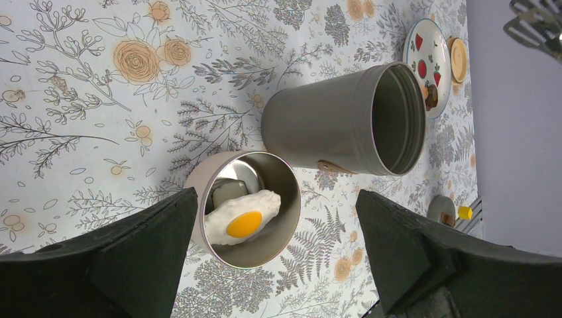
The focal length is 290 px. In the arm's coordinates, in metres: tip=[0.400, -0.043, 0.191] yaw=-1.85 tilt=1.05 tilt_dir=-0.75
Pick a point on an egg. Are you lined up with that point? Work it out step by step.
Egg: at (238, 218)
Where the gripper would land if it went straight down: (170, 182)
Offset right in the image ≈ 0.052 m
Offset up in the image ≈ -0.036 m
Image right, in the arm's axes = (cos(yaw), sin(yaw)) = (cos(-1.85), sin(-1.85)) = (-0.276, -0.961)
Image up, in the arm's axes = (-sin(yaw), cos(yaw)) = (0.961, -0.276)
Move = offset right × image right + offset up × image up = 0.052 × (-0.276, -0.961) + (-0.036) × (0.961, -0.276) = (-0.049, -0.040) m
New position = tip + move = (0.400, -0.043) + (-0.049, -0.040) = (0.351, -0.083) m
Distance to move = √((-0.049)² + (-0.040)²) = 0.063 m
Lined up (within 0.02 m)? 0.063 ≥ 0.02, so no
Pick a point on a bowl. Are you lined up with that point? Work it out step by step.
Bowl: at (254, 167)
Where the gripper would land if it went straight down: (170, 182)
Offset right in the image ≈ 0.094 m
Offset up in the image ≈ 0.016 m
Image right, in the arm's axes = (cos(yaw), sin(yaw)) = (cos(-1.85), sin(-1.85)) = (-0.276, -0.961)
Image up, in the arm's axes = (-sin(yaw), cos(yaw)) = (0.961, -0.276)
Move = offset right × image right + offset up × image up = 0.094 × (-0.276, -0.961) + 0.016 × (0.961, -0.276) = (-0.011, -0.095) m
New position = tip + move = (0.400, -0.043) + (-0.011, -0.095) = (0.389, -0.138) m
Distance to move = √((-0.011)² + (-0.095)²) = 0.096 m
Lined up (within 0.02 m)? 0.096 ≥ 0.02, so no
